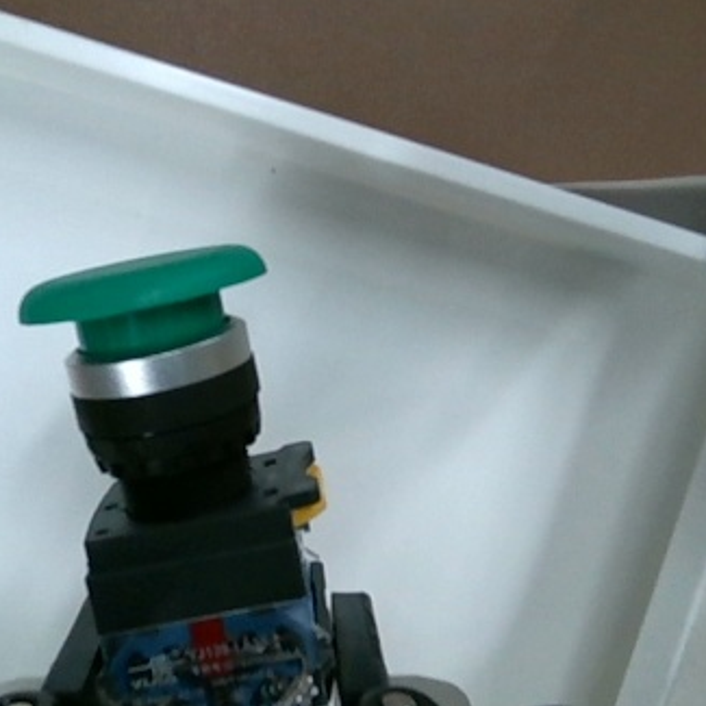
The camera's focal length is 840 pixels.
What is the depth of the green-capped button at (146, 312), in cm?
12.5
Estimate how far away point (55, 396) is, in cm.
22.0
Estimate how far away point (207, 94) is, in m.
0.190
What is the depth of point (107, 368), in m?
0.123
